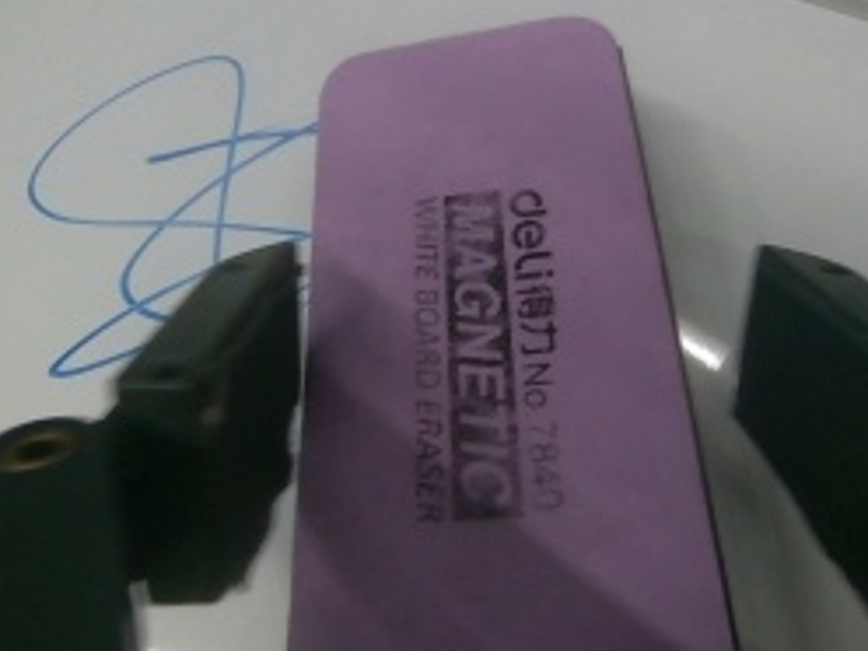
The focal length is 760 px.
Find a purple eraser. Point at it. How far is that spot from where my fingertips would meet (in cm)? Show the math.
Where the fingertips would meet: pixel (507, 303), depth: about 11.2 cm
Purple eraser: pixel (505, 558), depth: about 7.7 cm
Ahead = object depth - fingertip depth = 7.7 - 11.2 = -3.5 cm
Right of the fingertips: about -0.3 cm
Down from the fingertips: about 2.4 cm
Distance = sqrt(ahead^2 + right^2 + down^2) = sqrt((-3.5)^2 + (-0.3)^2 + 2.4^2) = 4.3 cm
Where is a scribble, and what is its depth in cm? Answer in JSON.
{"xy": [204, 197], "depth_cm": 15.9}
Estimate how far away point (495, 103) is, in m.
0.100
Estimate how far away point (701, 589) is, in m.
0.073
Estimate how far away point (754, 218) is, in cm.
13.2
